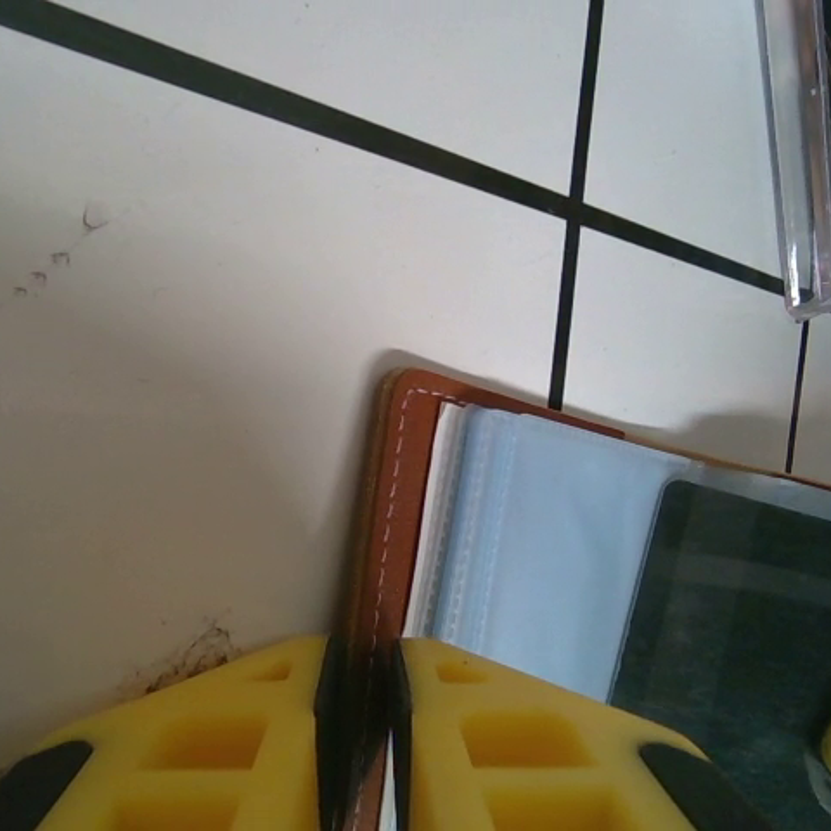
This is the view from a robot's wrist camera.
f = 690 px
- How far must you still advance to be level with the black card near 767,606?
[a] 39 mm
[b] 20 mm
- a
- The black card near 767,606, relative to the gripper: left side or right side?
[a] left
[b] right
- b
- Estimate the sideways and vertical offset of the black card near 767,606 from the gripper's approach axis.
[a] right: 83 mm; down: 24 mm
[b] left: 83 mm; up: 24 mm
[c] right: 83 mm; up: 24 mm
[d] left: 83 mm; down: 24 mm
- a
